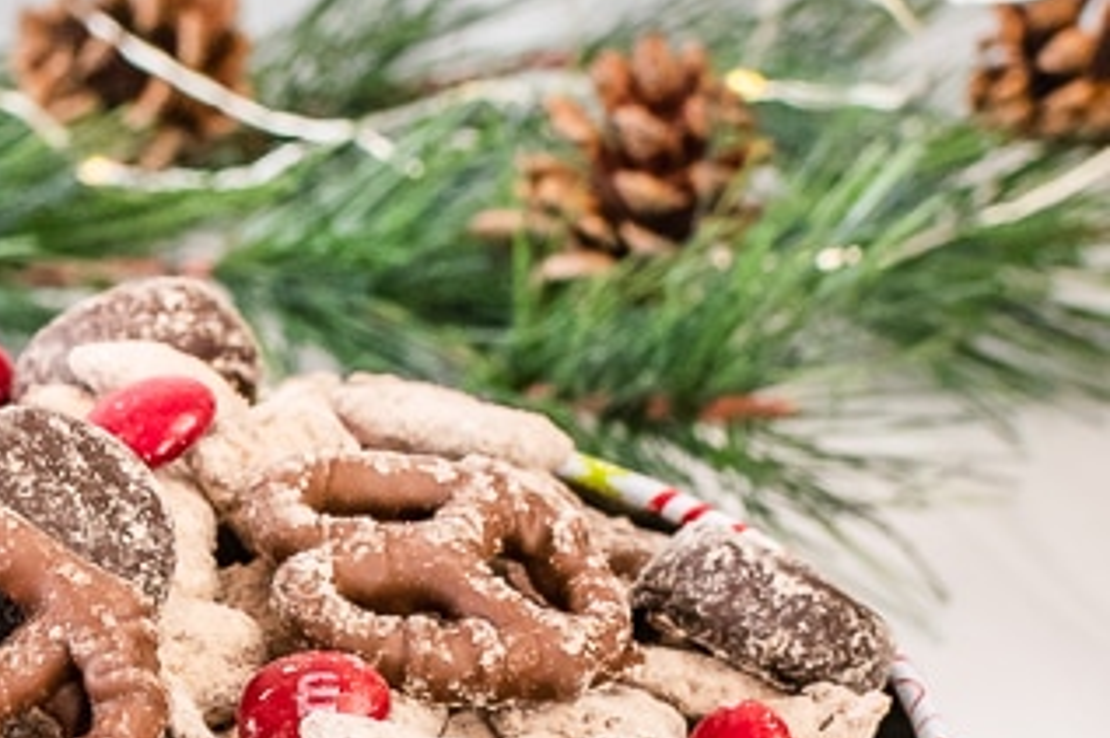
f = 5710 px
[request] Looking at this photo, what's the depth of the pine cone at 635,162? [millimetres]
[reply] 772
